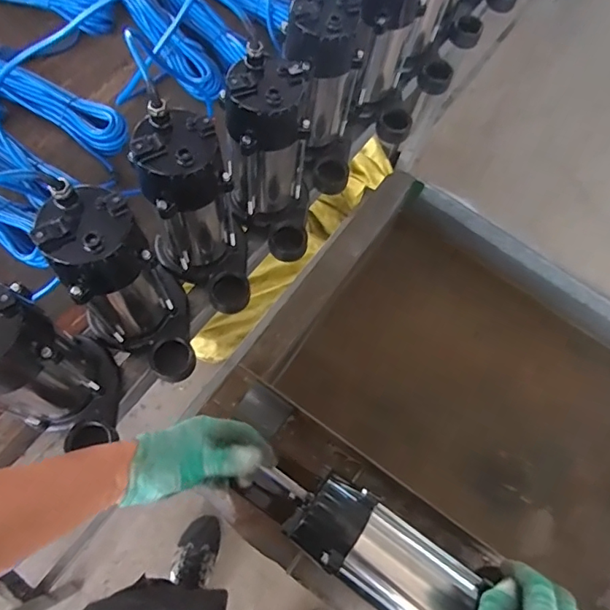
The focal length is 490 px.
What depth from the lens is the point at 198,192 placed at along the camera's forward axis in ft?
1.71

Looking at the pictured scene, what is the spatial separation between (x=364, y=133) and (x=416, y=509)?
583 millimetres

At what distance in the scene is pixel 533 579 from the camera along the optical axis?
1.442 feet

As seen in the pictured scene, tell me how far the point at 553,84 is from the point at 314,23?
175.7 cm

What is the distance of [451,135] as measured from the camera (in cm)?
186.6

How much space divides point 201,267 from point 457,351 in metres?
0.48

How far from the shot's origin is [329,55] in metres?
0.59

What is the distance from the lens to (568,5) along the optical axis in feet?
6.96

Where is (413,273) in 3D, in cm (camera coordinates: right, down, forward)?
(19.7, -5.8, 88.3)

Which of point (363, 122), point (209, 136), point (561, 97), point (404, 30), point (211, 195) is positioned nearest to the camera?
point (209, 136)

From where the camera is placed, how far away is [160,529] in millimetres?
1262

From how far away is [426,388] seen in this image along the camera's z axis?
0.85 meters

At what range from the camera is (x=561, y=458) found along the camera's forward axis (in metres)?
0.84

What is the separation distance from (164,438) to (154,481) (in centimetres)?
4.0

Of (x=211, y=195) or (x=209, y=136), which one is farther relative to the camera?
(x=211, y=195)

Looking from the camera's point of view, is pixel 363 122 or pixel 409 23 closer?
pixel 409 23

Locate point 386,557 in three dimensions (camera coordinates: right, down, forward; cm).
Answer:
(8.5, 26.5, 51.1)

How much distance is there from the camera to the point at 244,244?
2.215ft

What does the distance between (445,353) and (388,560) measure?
42.5 centimetres

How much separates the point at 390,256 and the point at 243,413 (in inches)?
16.28

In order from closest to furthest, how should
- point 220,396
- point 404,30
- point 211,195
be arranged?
point 211,195 → point 220,396 → point 404,30

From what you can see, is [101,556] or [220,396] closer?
[220,396]

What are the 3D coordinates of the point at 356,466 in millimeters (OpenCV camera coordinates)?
(65, 204, 614)
